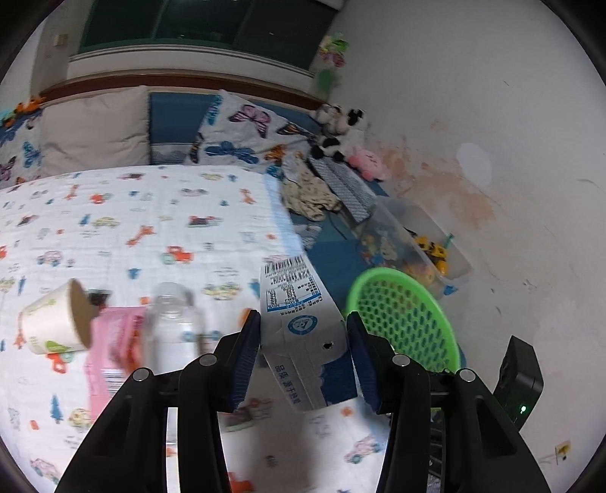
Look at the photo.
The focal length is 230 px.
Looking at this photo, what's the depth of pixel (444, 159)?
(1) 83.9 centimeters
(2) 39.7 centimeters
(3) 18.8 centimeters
1

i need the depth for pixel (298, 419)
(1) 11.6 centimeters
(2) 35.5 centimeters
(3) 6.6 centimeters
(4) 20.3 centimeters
4

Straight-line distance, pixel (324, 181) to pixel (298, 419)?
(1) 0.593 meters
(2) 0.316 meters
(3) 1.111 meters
3

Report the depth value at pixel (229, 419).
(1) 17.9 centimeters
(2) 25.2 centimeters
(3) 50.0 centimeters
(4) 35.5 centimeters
1

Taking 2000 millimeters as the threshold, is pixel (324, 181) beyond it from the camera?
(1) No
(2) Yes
1

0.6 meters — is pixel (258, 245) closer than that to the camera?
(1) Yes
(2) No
1

